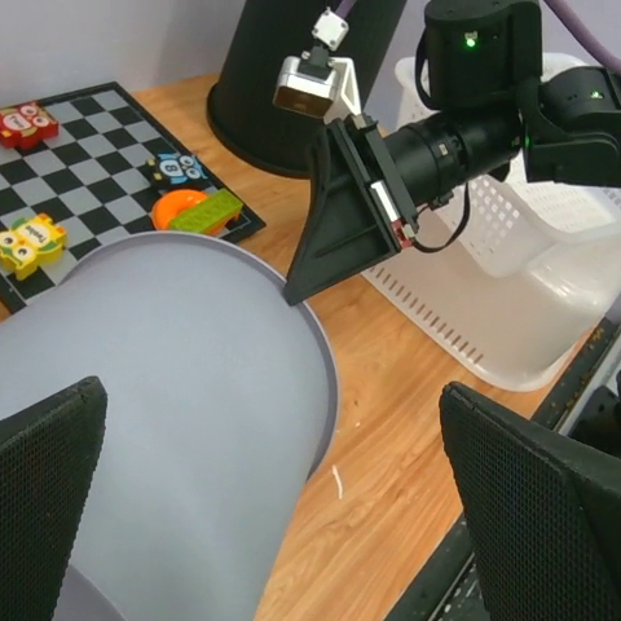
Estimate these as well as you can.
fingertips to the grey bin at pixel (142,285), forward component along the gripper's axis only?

roughly 12.7 cm

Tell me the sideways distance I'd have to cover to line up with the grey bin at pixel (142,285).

7.3 cm to the left

